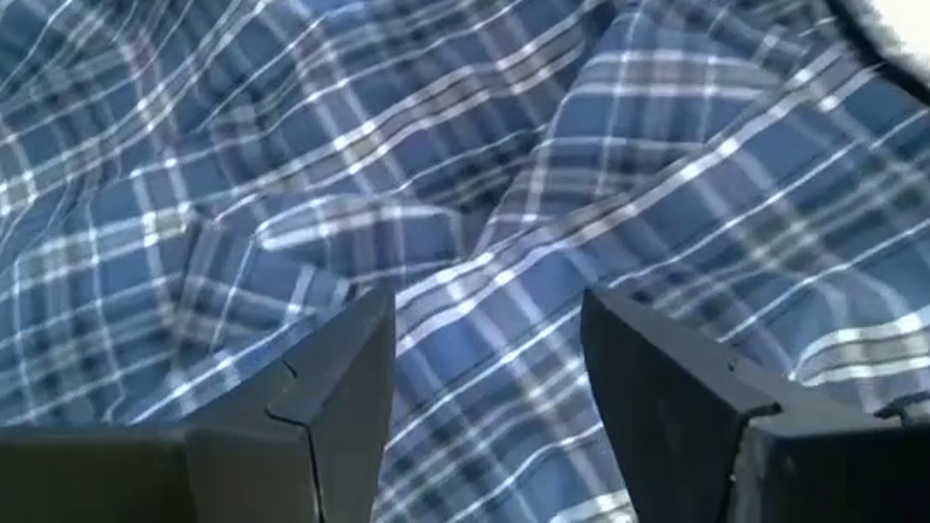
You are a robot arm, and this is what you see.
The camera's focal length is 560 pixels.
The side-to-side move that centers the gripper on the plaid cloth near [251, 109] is five inches to the left.
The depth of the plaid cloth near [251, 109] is twelve inches.
